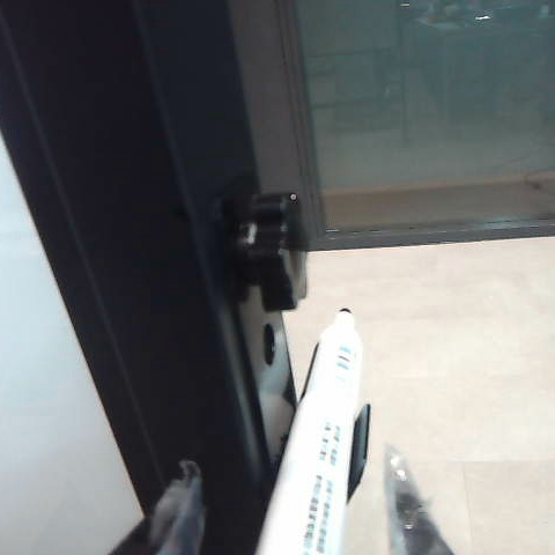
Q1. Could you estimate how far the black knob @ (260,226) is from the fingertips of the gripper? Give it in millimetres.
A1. approx 46 millimetres

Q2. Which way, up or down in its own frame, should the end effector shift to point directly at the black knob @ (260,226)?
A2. Go up.

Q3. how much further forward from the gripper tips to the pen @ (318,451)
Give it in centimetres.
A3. Around 1.3 centimetres forward.

